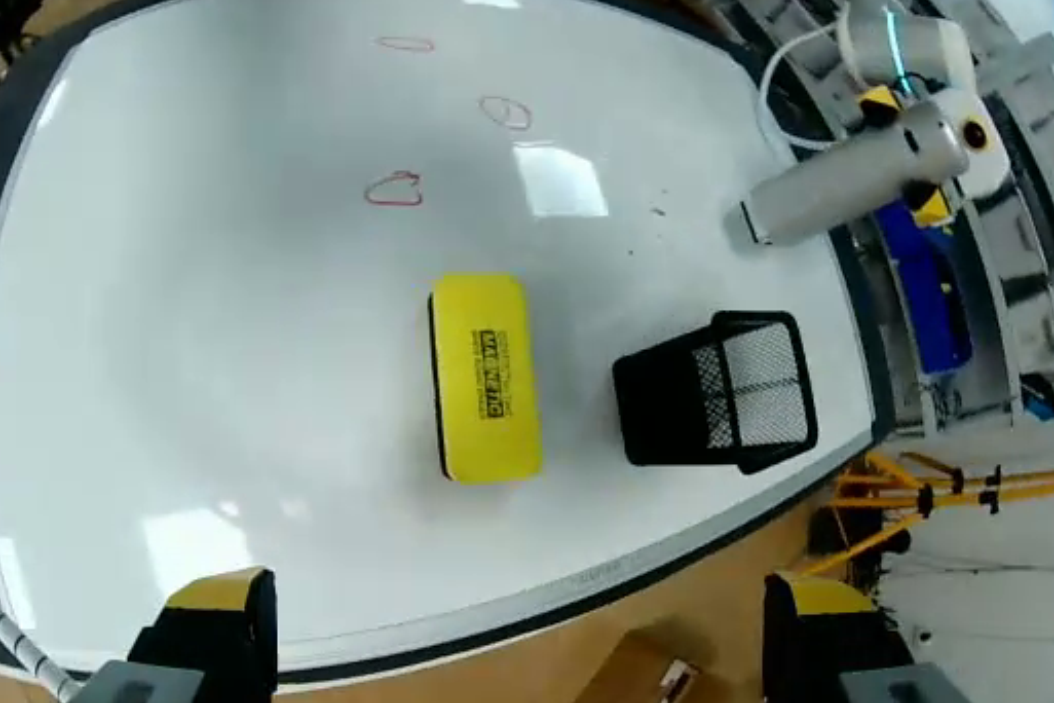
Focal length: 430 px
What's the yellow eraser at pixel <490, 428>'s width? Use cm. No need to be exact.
5
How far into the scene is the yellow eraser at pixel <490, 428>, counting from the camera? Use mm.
216
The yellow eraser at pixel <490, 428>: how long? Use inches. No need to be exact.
4
